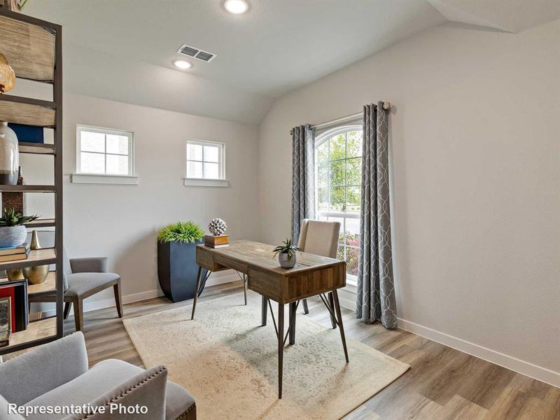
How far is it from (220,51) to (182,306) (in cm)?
280

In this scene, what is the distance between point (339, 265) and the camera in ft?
6.92

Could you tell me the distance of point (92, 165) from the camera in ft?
11.2

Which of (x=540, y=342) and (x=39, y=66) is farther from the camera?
(x=540, y=342)

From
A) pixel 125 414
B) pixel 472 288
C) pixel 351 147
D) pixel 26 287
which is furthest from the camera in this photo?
pixel 351 147

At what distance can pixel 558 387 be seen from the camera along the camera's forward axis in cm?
193

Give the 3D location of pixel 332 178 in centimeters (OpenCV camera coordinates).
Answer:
(66, -39, 365)

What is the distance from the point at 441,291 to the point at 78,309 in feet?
10.4

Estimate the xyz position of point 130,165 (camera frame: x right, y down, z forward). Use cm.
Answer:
(-187, -56, 363)

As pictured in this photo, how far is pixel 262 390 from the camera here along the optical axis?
1.89 metres

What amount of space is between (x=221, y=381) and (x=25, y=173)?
111 inches

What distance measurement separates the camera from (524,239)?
6.83 ft

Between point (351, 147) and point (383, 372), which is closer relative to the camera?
point (383, 372)

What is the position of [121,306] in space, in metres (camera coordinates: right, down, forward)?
(-1.67, 1.01, 3.06)

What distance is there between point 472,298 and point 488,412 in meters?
0.86

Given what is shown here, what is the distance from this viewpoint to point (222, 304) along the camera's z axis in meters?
3.40

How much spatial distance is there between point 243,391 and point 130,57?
329 cm

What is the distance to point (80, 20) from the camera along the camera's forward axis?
7.83 ft

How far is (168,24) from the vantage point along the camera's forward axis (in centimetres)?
244

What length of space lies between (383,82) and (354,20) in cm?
72

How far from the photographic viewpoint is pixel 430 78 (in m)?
2.57

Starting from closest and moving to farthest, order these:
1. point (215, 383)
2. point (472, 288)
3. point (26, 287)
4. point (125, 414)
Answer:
point (125, 414), point (26, 287), point (215, 383), point (472, 288)

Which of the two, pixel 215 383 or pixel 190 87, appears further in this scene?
pixel 190 87
